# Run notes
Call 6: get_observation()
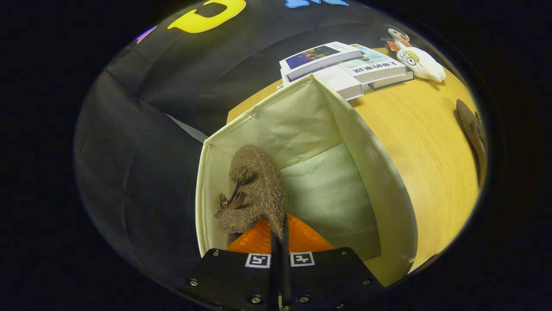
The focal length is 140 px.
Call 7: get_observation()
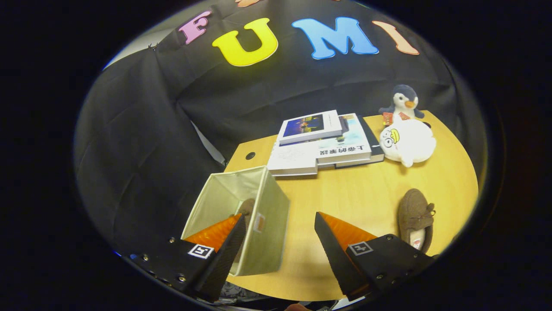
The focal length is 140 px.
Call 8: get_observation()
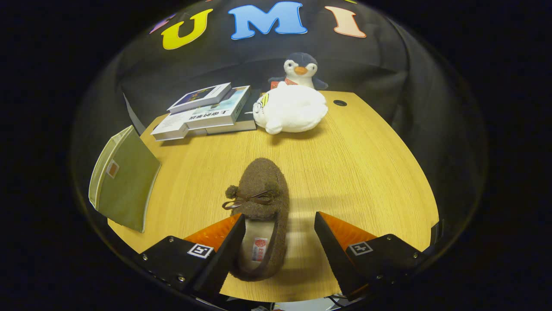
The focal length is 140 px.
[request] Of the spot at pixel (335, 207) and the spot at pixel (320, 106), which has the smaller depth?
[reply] the spot at pixel (335, 207)
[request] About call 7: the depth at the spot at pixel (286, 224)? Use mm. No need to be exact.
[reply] around 363 mm
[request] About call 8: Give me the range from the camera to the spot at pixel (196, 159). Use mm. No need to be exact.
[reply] around 339 mm
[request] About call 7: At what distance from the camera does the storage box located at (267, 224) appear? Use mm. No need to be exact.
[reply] around 264 mm
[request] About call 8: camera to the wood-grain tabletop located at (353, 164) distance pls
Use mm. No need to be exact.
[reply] around 285 mm
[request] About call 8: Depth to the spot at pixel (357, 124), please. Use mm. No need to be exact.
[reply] around 370 mm
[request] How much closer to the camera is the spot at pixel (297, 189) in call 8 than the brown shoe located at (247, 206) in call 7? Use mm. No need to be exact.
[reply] 169 mm
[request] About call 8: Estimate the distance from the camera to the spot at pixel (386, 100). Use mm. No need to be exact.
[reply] around 510 mm
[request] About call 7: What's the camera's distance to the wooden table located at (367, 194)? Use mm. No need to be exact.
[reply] around 325 mm
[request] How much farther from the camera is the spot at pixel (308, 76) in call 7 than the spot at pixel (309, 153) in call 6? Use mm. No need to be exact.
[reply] 275 mm
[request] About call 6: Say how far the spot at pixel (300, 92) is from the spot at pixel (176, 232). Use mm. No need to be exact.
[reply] around 766 mm
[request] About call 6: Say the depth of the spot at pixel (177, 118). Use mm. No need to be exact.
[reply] around 640 mm
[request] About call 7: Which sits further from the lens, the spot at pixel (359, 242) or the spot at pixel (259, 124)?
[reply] the spot at pixel (259, 124)
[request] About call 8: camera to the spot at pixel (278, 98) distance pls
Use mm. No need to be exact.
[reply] around 316 mm
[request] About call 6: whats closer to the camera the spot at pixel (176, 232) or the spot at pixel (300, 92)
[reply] the spot at pixel (300, 92)
